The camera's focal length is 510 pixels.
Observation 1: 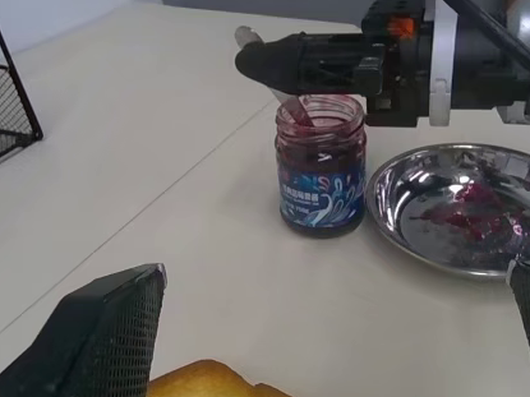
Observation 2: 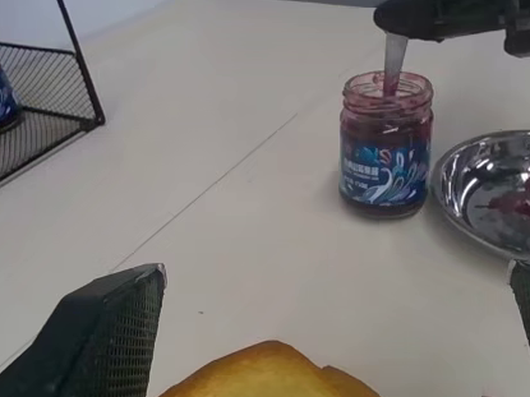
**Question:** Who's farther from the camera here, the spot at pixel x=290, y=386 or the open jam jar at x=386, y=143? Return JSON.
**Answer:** {"value": "open jam jar at x=386, y=143"}

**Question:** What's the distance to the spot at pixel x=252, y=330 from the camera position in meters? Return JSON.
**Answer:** {"value_m": 0.264}

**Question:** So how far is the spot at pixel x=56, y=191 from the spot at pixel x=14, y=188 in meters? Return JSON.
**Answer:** {"value_m": 0.040}

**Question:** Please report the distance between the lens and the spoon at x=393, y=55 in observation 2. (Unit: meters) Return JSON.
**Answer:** {"value_m": 0.282}

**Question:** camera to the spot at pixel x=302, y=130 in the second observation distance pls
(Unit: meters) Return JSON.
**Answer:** {"value_m": 0.436}

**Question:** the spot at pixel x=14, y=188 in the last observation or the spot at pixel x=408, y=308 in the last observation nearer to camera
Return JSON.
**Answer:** {"value": "spot at pixel x=408, y=308 in the last observation"}

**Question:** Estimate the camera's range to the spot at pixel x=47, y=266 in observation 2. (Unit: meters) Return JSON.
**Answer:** {"value_m": 0.330}

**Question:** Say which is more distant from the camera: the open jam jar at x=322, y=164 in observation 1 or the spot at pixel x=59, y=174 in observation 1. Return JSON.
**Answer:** {"value": "spot at pixel x=59, y=174 in observation 1"}

